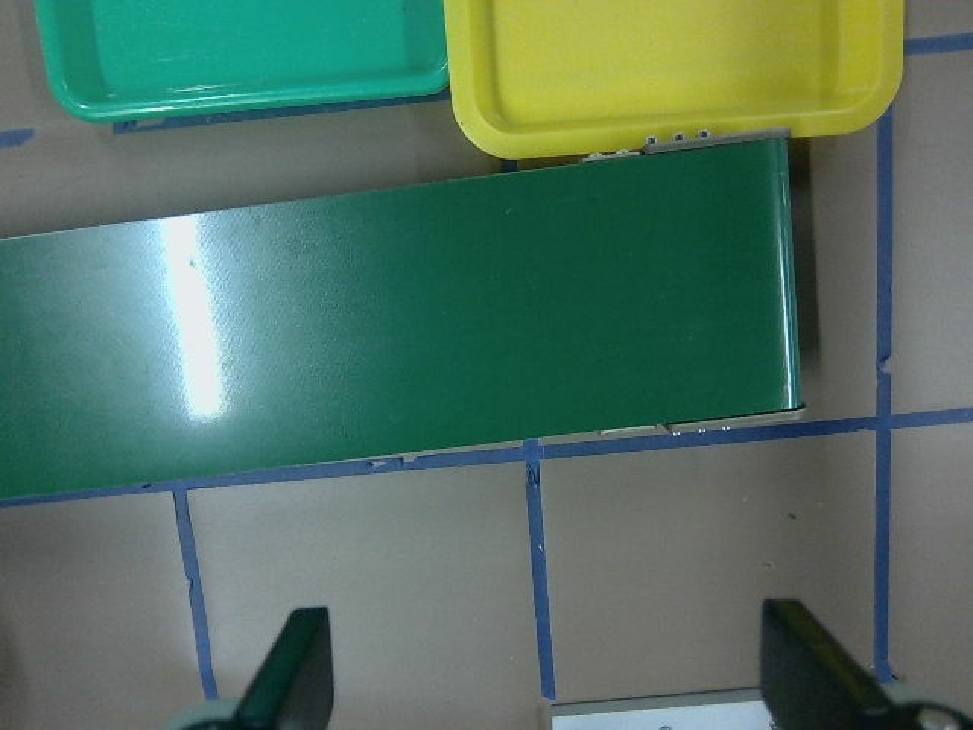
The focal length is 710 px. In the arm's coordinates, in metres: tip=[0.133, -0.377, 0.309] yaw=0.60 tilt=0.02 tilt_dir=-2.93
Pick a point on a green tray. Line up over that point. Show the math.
Green tray: at (126, 60)
Where the gripper would land: (518, 420)
Error right in the picture ≈ -0.242 m
Error up in the picture ≈ 0.222 m
Picture right, in the arm's axes = (cos(yaw), sin(yaw)) = (cos(0.60), sin(0.60)) = (0.825, 0.565)
Picture up, in the arm's axes = (-sin(yaw), cos(yaw)) = (-0.565, 0.825)
Move = error right × picture right + error up × picture up = -0.242 × (0.825, 0.565) + 0.222 × (-0.565, 0.825) = (-0.325, 0.046) m
New position = tip + move = (0.133, -0.377) + (-0.325, 0.046) = (-0.192, -0.331) m
Distance to move = √((-0.325)² + 0.046²) = 0.328 m
Already lined up (within 0.02 m)? 0.328 ≥ 0.02, so no
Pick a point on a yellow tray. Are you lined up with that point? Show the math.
Yellow tray: at (555, 76)
Where the gripper would land: (518, 420)
Error right in the picture ≈ 0.027 m
Error up in the picture ≈ 0.207 m
Picture right, in the arm's axes = (cos(yaw), sin(yaw)) = (cos(0.60), sin(0.60)) = (0.825, 0.565)
Picture up, in the arm's axes = (-sin(yaw), cos(yaw)) = (-0.565, 0.825)
Move = error right × picture right + error up × picture up = 0.027 × (0.825, 0.565) + 0.207 × (-0.565, 0.825) = (-0.095, 0.186) m
New position = tip + move = (0.133, -0.377) + (-0.095, 0.186) = (0.038, -0.191) m
Distance to move = √((-0.095)² + 0.186²) = 0.209 m
Lined up (within 0.02 m)? 0.209 ≥ 0.02, so no
